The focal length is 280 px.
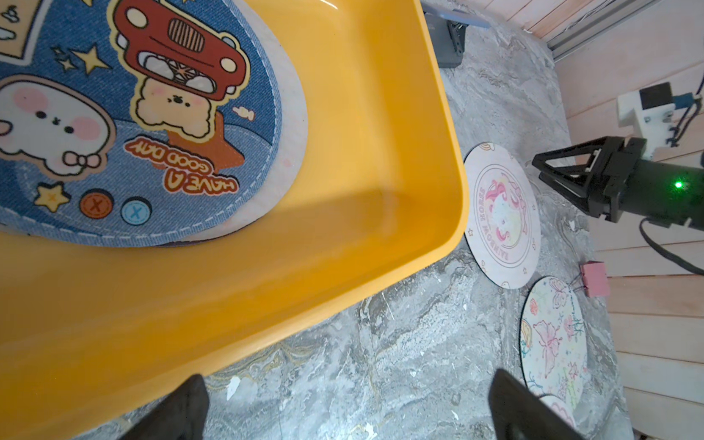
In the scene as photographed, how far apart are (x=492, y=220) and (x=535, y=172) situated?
0.144 meters

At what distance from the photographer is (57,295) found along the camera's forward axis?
143 millimetres

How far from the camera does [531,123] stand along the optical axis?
0.446 metres

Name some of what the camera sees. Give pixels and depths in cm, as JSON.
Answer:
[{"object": "pale coaster", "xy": [295, 138], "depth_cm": 21.8}, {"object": "yellow storage box", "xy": [346, 233], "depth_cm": 23.6}, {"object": "blue cartoon coaster", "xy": [81, 115], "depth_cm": 14.5}]

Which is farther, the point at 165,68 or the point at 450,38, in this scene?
the point at 450,38

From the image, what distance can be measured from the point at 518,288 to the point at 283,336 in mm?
333

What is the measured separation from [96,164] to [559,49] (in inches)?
28.70

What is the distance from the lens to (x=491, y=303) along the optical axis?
0.329 meters

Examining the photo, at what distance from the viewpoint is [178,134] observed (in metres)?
0.169

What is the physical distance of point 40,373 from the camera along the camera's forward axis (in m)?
0.131

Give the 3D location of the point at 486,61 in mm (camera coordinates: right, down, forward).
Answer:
(187, -208, 400)

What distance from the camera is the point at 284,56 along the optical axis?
22.1 centimetres

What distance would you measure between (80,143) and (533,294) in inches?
18.07

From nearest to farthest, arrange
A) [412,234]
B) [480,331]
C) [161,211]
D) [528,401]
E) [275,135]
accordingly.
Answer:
[528,401]
[161,211]
[275,135]
[412,234]
[480,331]

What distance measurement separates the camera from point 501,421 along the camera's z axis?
0.283 feet

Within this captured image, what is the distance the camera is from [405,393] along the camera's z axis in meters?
0.249

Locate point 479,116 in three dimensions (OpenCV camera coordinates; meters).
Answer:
(0.166, -0.126, 0.372)

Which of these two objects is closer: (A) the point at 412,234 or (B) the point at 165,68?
(B) the point at 165,68
